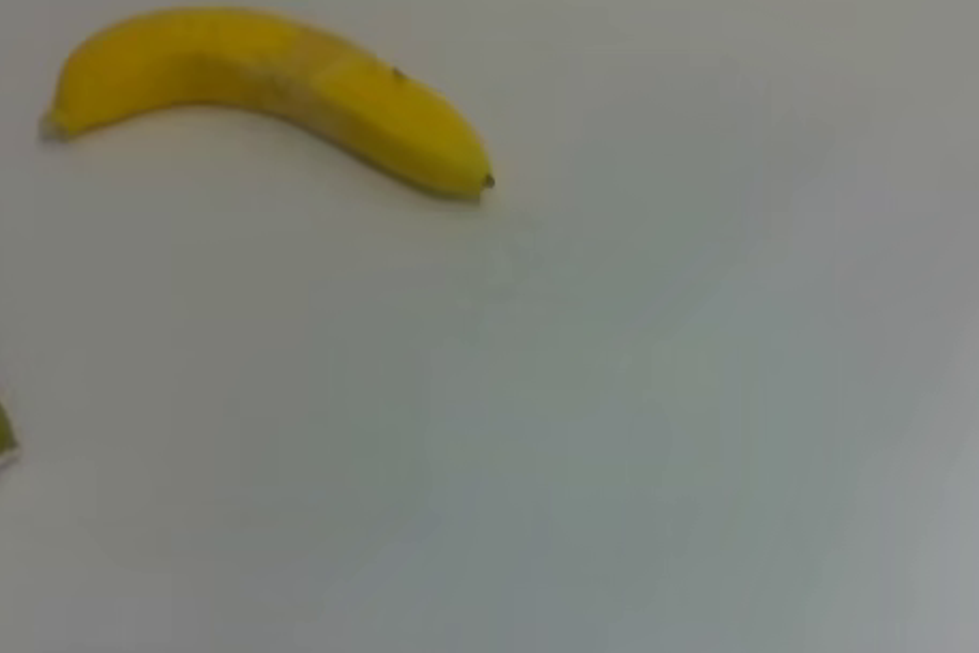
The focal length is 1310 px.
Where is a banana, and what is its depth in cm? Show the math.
Position in the image: (251, 61)
Edge pixels: (66, 61), (466, 120)
Size in pixels = sqrt((466 - 66)**2 + (120 - 61)**2) = 404 px
Physical size ~ 15.2 cm
Distance = focal length * physical size / size in pixels = 1310 * 15.2 / 404 = 49.3 cm
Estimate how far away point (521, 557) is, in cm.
41.9
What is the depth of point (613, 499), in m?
0.431
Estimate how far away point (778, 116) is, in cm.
52.9
